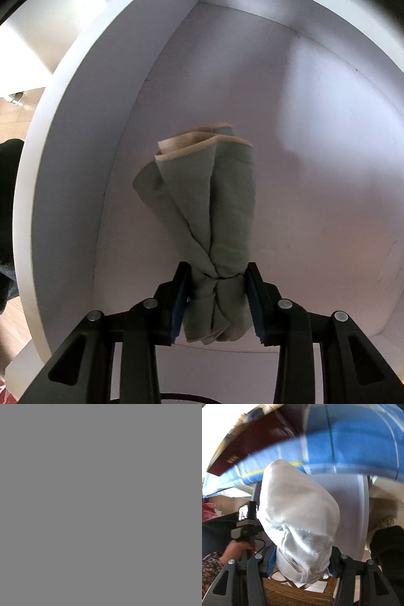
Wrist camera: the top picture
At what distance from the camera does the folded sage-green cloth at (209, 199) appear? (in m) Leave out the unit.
0.088
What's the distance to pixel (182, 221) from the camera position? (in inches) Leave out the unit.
3.6
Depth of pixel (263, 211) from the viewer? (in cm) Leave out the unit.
15.4
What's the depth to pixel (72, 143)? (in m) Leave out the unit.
0.110
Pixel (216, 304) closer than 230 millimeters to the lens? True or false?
true
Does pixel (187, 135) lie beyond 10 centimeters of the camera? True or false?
false
